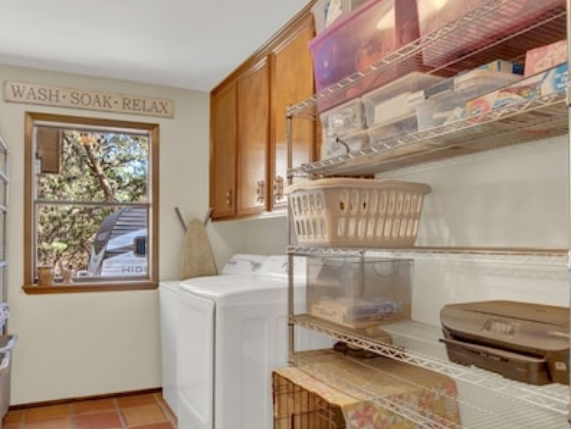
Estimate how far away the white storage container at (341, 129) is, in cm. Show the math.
Opposite edges: (344, 103), (344, 156)
True size ≈ 20.1 cm
Apparent size = 156 − 103 = 53 px
Focal length ≈ 420 px
Depth = focal length × true size ÷ apparent size = 420 × 20.1 ÷ 53 = 159.3 cm
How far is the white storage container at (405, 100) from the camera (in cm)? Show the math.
Opposite edges: (364, 114), (442, 79)
True size ≈ 28.3 cm
Apparent size = √((442 − 364)² + (114 − 79)²) = 85 px
Depth = focal length × true size ÷ apparent size = 420 × 28.3 ÷ 85 = 139.8 cm
